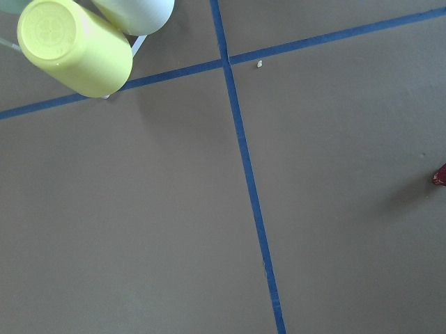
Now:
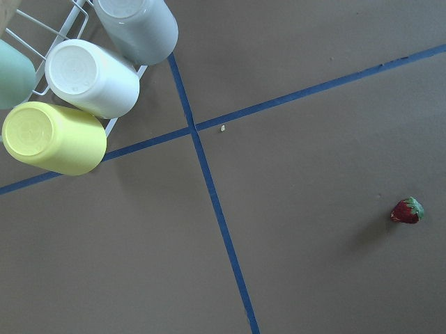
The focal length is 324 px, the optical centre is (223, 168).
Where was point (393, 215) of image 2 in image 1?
[436, 177]
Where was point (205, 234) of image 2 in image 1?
[228, 179]
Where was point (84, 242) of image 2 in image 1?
[98, 175]
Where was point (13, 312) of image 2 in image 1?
[20, 241]
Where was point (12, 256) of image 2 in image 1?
[20, 183]
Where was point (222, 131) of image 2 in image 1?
[259, 67]
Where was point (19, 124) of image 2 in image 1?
[37, 21]
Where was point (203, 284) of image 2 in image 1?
[221, 231]
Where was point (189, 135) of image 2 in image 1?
[221, 68]
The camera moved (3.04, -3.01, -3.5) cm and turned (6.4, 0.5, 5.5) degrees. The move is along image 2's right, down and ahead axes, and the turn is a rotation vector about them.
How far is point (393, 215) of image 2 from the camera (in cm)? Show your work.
Match in image 1: (436, 177)
Lens distortion: small
With the camera's turn undone = (436, 177) rotated by (-6.4, -0.5, -5.5) degrees = (435, 193)
Shift in x = 435 - 393 = 42 px
Pixels from centre = 435 - 223 = 212 px
Depth = (focal length * move right - pixels from centre * move ahead) / shift = (324 * 3.04 - 212 * (-3.5)) / 42 = (984.96 - (-742)) / 42 = 1726.96 / 42 = 41.1 cm
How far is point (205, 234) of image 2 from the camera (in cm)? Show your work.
Match in image 1: (228, 179)
Lens distortion: small
With the camera's turn undone = (228, 179) rotated by (-6.4, -0.5, -5.5) degrees = (228, 215)
Shift in x = 228 - 205 = 23 px
Pixels from centre = 228 - 223 = 5 px
Depth = (focal length * move right - pixels from centre * move ahead) / shift = (324 * 3.04 - 5 * (-3.5)) / 23 = (984.96 - (-17.5)) / 23 = 1002.46 / 23 = 43.6 cm
